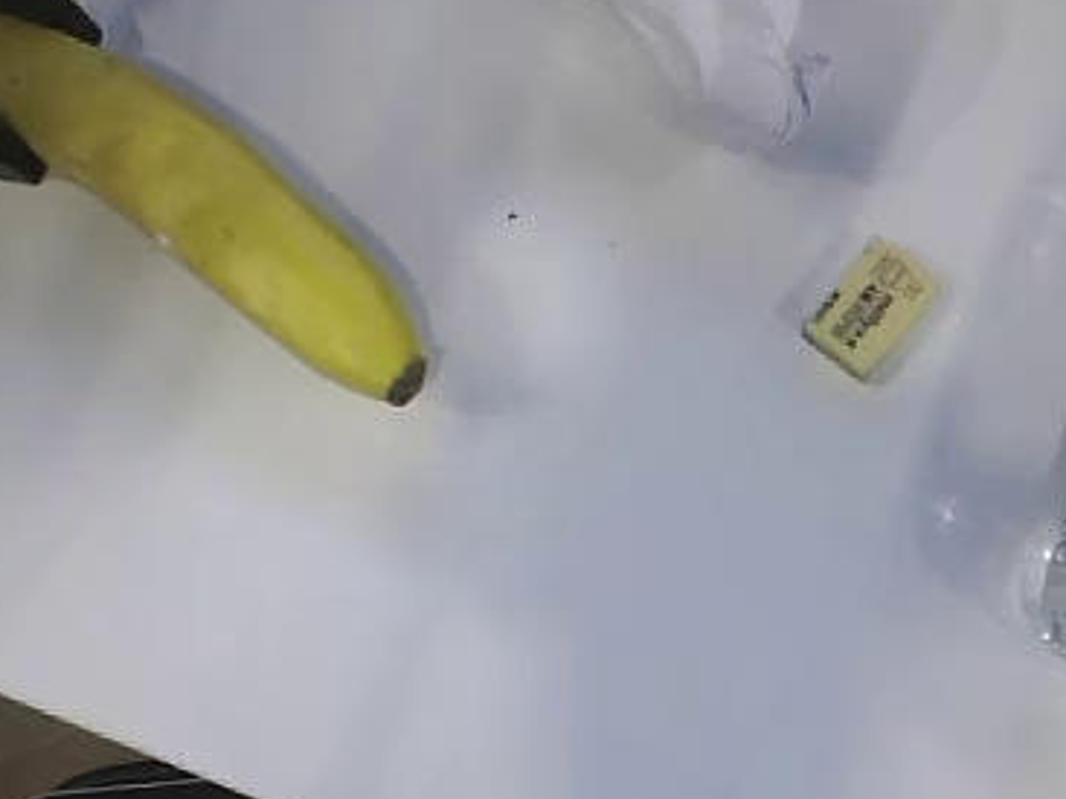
With x increasing to the right across the image, is the x-coordinate of the yellow eraser less than that of the banana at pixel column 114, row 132? -> No.
Which way would a fan aimed from the banana at the yellow eraser push the air, right or left as seen by the camera? -> Right.
